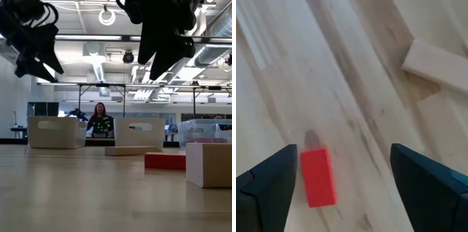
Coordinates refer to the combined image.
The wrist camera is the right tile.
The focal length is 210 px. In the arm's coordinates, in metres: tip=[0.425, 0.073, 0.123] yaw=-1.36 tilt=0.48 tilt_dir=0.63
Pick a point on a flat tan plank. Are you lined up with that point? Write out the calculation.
Flat tan plank: at (467, 76)
Spot straight below the gripper: (359, 141)
Gap right in the image ≈ 0.110 m
Gap up in the image ≈ 0.068 m
Image right, in the arm's axes = (cos(yaw), sin(yaw)) = (cos(-1.36), sin(-1.36)) = (0.209, -0.978)
Image up, in the arm's axes = (-sin(yaw), cos(yaw)) = (0.978, 0.209)
Move = gap right × image right + gap up × image up = 0.110 × (0.209, -0.978) + 0.068 × (0.978, 0.209) = (0.089, -0.093) m
Goal = tip + move = (0.425, 0.073) + (0.089, -0.093) = (0.514, -0.020) m
Distance to move = √(0.089² + (-0.093)²) = 0.129 m
Lined up (within 0.02 m)? 0.129 ≥ 0.02, so no
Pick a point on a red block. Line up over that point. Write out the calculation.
Red block: at (317, 175)
Spot straight below the gripper: (359, 141)
Gap right in the image ≈ -0.045 m
Gap up in the image ≈ -0.036 m
Image right, in the arm's axes = (cos(yaw), sin(yaw)) = (cos(-1.36), sin(-1.36)) = (0.209, -0.978)
Image up, in the arm's axes = (-sin(yaw), cos(yaw)) = (0.978, 0.209)
Move = gap right × image right + gap up × image up = -0.045 × (0.209, -0.978) + (-0.036) × (0.978, 0.209) = (-0.045, 0.036) m
Goal = tip + move = (0.425, 0.073) + (-0.045, 0.036) = (0.380, 0.109) m
Distance to move = √((-0.045)² + 0.036²) = 0.058 m
Lined up to begin with (within 0.02 m)? 0.058 ≥ 0.02, so no
